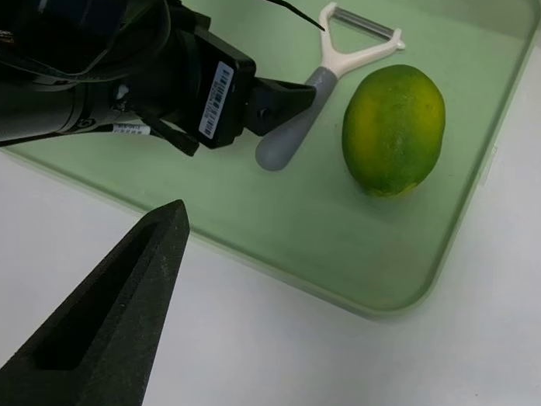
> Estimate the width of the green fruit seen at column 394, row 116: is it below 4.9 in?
yes
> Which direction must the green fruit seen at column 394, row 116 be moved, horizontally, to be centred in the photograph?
left
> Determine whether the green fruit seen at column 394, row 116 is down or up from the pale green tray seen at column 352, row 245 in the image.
up
